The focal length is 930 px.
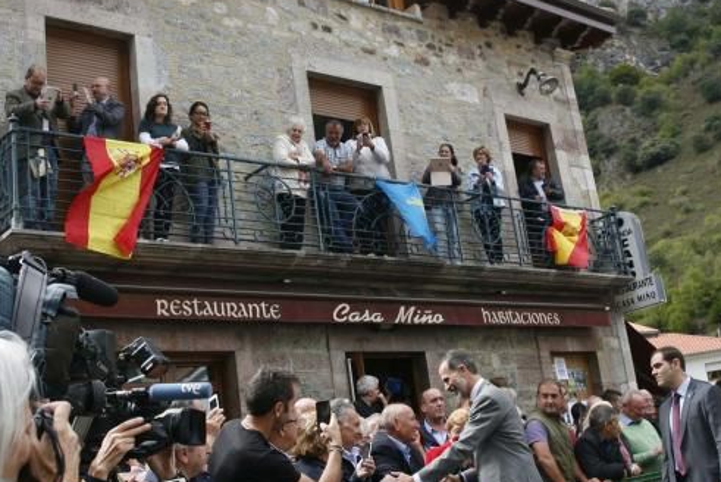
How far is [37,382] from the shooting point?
101 inches

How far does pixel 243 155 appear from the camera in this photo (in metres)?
10.5

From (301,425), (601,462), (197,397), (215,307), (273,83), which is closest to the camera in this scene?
(197,397)

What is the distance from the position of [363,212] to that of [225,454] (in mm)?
7111

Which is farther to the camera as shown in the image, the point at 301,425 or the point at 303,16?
the point at 303,16

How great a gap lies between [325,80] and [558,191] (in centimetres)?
402

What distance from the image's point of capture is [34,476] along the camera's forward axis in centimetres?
198

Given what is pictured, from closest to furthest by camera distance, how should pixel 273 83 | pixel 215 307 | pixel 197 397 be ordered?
pixel 197 397, pixel 215 307, pixel 273 83

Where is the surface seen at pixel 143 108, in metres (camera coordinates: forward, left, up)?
(9.82, 2.32, 1.42)

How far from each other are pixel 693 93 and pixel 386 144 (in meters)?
74.2

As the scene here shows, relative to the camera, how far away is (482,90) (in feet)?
44.2

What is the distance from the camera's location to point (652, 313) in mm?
57038

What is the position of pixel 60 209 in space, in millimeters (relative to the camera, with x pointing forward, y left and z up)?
(8863, 2884, 306)

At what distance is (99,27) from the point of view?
9.86 metres

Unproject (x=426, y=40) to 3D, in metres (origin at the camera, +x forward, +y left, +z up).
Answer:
(13.04, -0.93, 2.83)

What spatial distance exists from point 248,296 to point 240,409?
1.16 m

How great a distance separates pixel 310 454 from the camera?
16.1 ft

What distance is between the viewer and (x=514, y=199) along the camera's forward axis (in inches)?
486

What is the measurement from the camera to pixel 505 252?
12600 mm

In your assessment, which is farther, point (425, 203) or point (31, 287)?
point (425, 203)

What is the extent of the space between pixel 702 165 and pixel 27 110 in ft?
228

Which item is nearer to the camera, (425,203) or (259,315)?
(259,315)

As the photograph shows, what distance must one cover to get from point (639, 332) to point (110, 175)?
10743 millimetres
